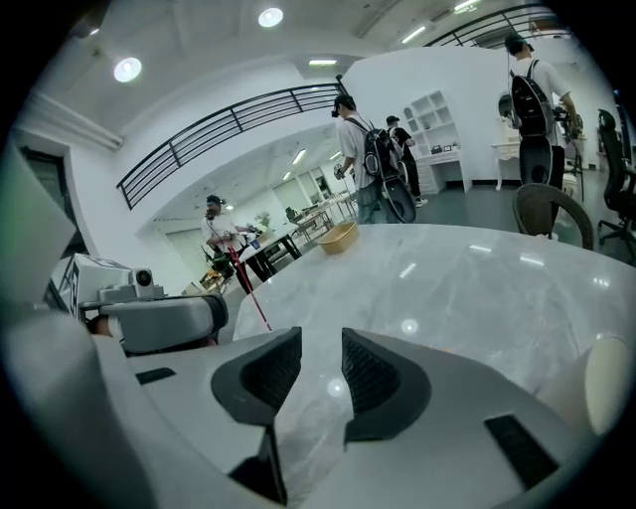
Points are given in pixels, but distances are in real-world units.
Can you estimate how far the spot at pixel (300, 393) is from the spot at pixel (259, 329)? 22.8 centimetres
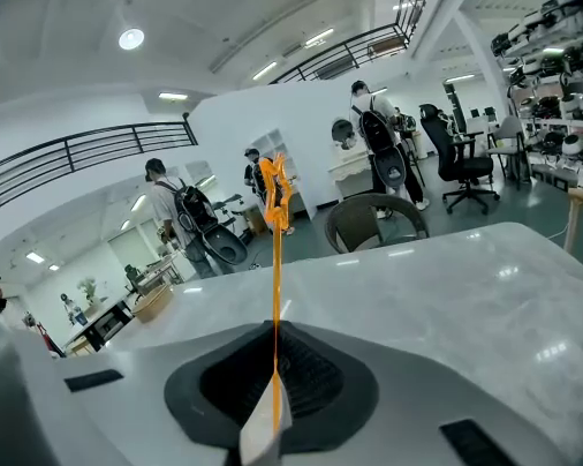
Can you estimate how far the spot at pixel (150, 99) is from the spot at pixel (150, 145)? 155.4 centimetres
